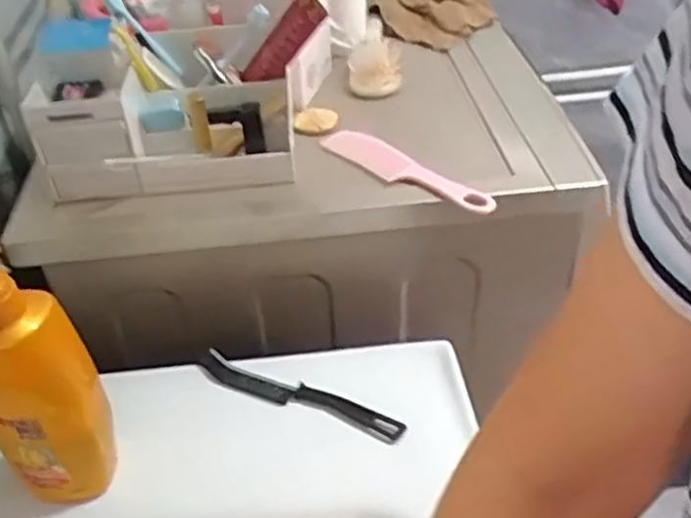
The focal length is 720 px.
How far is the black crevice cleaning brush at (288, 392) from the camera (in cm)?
66.6
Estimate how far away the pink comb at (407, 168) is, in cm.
72.3
